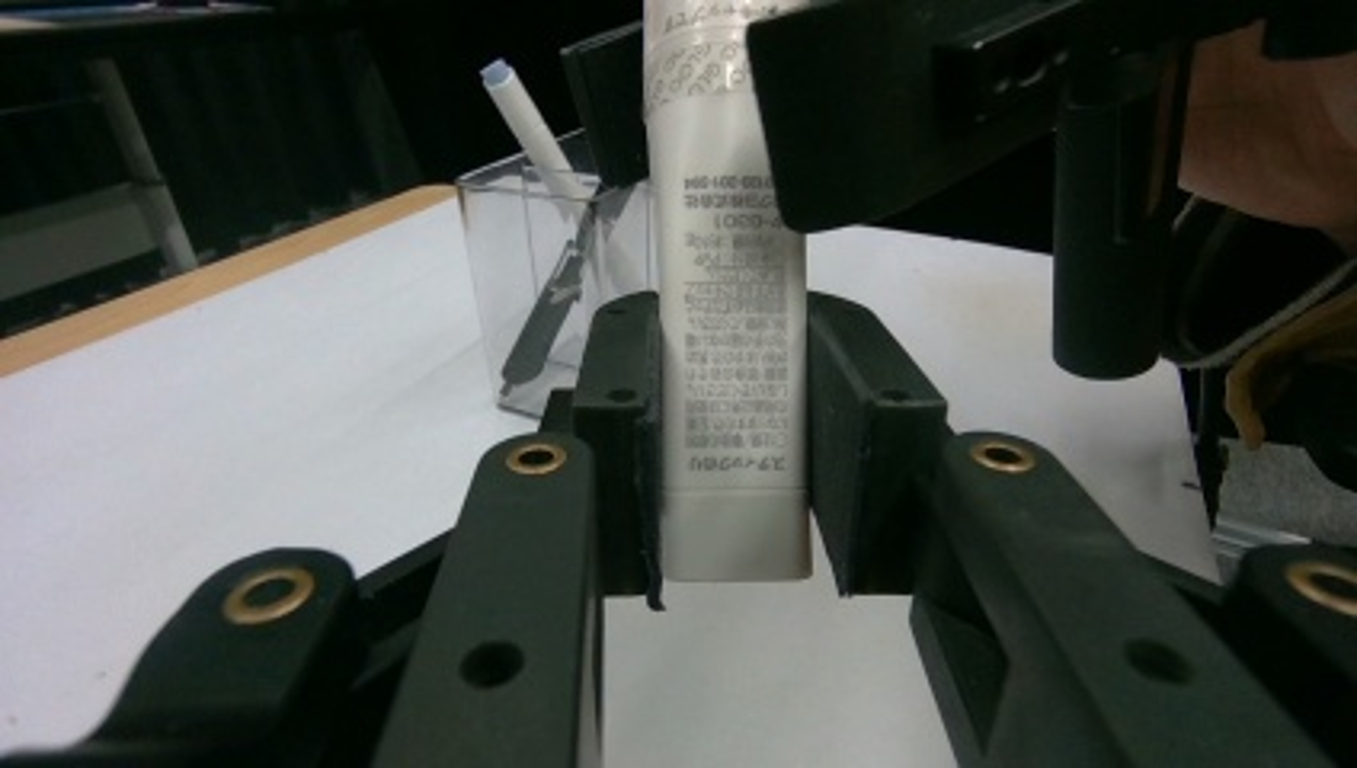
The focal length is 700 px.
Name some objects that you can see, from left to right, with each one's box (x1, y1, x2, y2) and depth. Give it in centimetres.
clear plastic container: [458, 134, 656, 416]; 25.8 cm
white marker pen: [480, 58, 592, 202]; 26.6 cm

